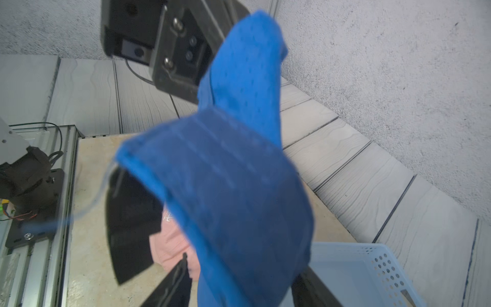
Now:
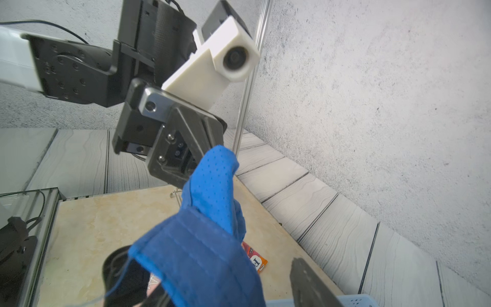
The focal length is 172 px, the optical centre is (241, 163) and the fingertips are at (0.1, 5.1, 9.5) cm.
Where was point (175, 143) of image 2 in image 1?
[185, 36]
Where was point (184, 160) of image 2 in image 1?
[199, 68]
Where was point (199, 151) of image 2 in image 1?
[221, 39]
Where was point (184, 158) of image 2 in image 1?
[199, 65]
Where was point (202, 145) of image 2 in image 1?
[224, 28]
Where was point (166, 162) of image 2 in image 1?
[175, 69]
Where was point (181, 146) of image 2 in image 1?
[194, 45]
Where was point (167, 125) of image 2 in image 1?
[171, 4]
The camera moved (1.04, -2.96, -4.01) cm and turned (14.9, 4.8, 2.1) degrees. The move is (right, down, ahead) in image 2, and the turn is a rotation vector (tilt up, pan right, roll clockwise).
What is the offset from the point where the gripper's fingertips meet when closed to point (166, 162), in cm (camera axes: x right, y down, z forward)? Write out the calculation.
In image 1: (175, 69)
Lens distortion: small, but non-square pixels can throw off triangulation
Depth by eye ≈ 15.2 cm
Right of the camera = (x − centre x) × depth / focal length = (166 − 241) × 15.2 / 172 = -6.6 cm
Down from the camera = (y − centre y) × depth / focal length = (162 − 163) × 15.2 / 172 = -0.1 cm
From the fingertips = (right, down, depth) − fingertips = (-6.6, -0.1, 15.2) − (0.1, 5.1, 9.5) = (-6.7, -5.2, 5.7) cm
Between the fingers? no
